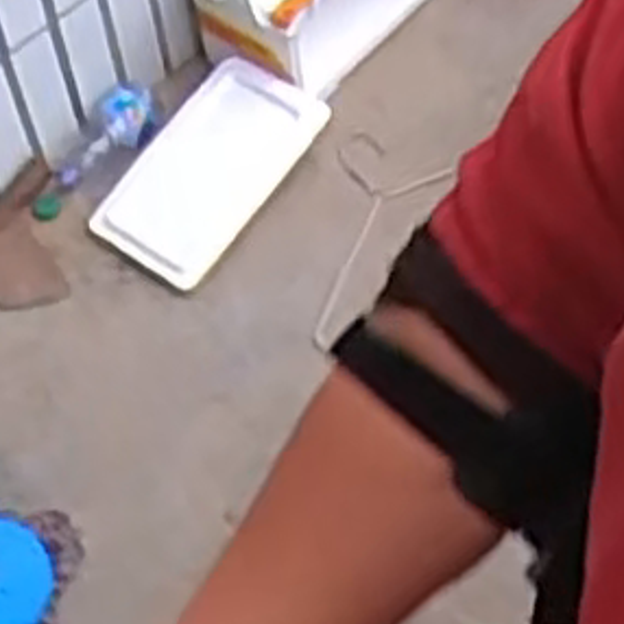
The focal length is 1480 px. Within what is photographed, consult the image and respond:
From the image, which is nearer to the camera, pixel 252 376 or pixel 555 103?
pixel 555 103

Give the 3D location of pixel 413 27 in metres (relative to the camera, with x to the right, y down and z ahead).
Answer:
(0.119, -0.333, 1.709)

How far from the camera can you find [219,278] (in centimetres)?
161.1

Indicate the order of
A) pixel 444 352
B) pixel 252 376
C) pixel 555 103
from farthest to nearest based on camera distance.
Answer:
pixel 252 376
pixel 444 352
pixel 555 103

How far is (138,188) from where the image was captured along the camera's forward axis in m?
1.623

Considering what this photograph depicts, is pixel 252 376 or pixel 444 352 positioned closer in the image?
pixel 444 352

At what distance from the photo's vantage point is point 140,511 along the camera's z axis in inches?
58.40

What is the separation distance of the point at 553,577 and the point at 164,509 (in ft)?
3.320

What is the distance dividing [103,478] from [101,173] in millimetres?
388

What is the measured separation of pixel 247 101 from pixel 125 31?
16.0cm

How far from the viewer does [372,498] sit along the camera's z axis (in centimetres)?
48.9

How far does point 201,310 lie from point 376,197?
22.8cm

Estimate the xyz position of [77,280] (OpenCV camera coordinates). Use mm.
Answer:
(-259, -35, 1628)

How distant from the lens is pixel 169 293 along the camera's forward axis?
161.6 centimetres

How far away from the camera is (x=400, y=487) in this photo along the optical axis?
0.487 metres

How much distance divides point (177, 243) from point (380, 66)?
1.028 ft

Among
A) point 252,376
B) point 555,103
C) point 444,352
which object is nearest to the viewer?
point 555,103

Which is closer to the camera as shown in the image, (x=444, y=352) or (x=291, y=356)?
(x=444, y=352)

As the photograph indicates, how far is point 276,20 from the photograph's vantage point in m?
1.575

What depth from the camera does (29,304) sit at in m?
1.610

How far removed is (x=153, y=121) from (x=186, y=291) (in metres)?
0.232

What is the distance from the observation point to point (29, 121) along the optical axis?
162.7 centimetres

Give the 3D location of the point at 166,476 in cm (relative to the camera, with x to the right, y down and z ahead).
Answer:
(-14.6, 16.5, 150.5)
